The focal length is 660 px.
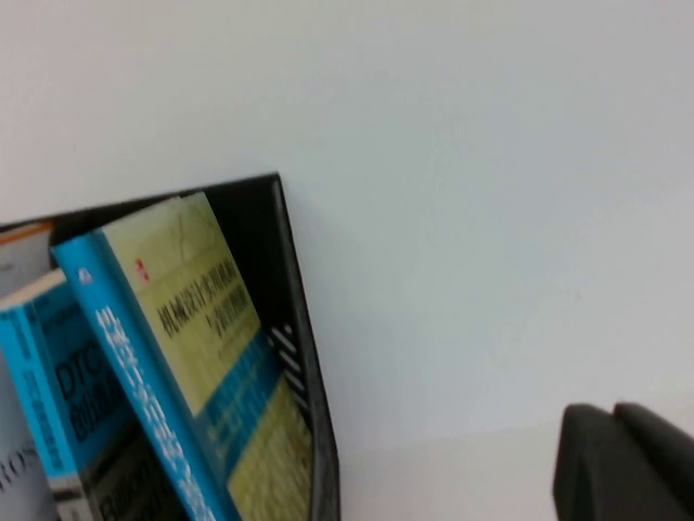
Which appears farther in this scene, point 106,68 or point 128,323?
point 106,68

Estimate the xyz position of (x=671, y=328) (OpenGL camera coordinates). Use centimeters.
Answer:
(28.4, -4.7, -57.6)

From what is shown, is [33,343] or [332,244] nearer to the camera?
[33,343]

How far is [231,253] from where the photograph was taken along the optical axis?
1.769 ft

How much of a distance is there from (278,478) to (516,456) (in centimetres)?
20.9

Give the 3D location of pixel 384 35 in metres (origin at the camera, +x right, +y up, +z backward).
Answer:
(0.031, 0.185, -0.512)

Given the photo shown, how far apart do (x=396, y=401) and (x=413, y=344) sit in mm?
56

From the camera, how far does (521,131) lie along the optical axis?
528 mm

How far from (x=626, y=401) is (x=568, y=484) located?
1.747 ft

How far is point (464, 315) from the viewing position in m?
0.584

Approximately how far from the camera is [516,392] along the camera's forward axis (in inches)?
23.56

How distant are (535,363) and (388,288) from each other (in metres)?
0.149

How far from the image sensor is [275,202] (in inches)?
21.04

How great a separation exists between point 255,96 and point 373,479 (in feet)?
1.091

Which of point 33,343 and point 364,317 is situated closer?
point 33,343

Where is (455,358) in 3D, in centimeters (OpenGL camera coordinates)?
(10.0, -7.6, -59.5)

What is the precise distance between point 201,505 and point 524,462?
11.45 inches

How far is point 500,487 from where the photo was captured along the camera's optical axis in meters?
0.515

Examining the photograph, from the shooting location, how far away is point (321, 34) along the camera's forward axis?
0.517 m

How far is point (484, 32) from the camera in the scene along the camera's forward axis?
50.5cm

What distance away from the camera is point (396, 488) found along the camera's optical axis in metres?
0.538
